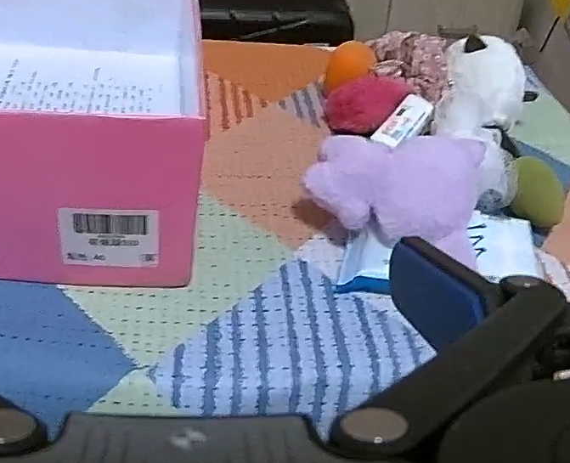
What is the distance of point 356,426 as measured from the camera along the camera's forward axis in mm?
69

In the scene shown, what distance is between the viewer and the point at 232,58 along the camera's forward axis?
0.551 metres

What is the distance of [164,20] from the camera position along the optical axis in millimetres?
509

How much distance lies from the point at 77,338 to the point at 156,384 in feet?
0.153

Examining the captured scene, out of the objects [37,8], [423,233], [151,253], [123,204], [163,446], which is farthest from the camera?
[37,8]

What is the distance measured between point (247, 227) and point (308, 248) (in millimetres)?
40

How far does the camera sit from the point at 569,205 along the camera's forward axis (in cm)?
43.9

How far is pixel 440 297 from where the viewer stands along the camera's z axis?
11.8cm

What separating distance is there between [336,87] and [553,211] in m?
0.187

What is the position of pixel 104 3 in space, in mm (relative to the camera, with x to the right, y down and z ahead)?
(-150, -189, 490)

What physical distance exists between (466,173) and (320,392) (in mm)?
149

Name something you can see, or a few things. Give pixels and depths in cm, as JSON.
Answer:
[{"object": "patchwork-covered table", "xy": [246, 332], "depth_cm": 32.2}, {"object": "tissue pack", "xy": [503, 241], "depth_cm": 37.2}, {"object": "white plush", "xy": [482, 85], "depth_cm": 46.8}, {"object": "red pompom", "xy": [358, 105], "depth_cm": 45.1}, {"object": "orange ball", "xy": [350, 64], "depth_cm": 49.0}, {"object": "pink open box", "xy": [24, 163], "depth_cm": 26.7}]

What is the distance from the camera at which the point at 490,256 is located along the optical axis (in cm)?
36.0

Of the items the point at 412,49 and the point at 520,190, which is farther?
the point at 412,49

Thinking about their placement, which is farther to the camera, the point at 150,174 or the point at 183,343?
the point at 183,343

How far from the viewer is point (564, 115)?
550 millimetres

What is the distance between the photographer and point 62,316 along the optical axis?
0.309 meters

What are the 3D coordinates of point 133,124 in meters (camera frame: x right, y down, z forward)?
(-0.064, -0.045, 0.263)
